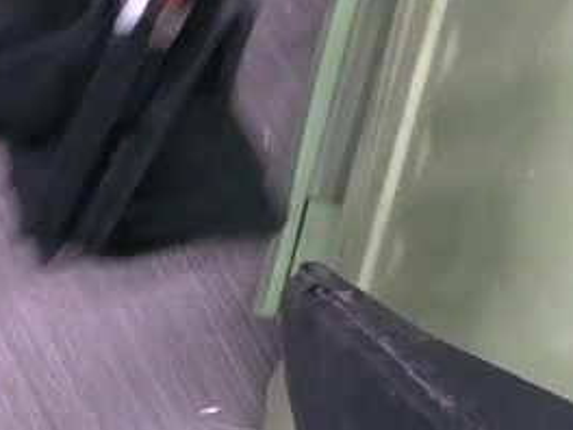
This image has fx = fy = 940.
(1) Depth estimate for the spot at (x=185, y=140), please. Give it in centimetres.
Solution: Around 26.1 centimetres.
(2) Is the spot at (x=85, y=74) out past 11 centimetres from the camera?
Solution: Yes.
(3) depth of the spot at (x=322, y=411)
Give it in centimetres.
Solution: 13.0 centimetres, roughly.
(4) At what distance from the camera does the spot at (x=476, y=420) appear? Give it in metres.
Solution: Looks like 0.089 metres.
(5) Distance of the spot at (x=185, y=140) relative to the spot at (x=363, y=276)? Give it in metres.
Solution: Roughly 0.065 metres.
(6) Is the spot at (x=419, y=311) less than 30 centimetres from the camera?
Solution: Yes.
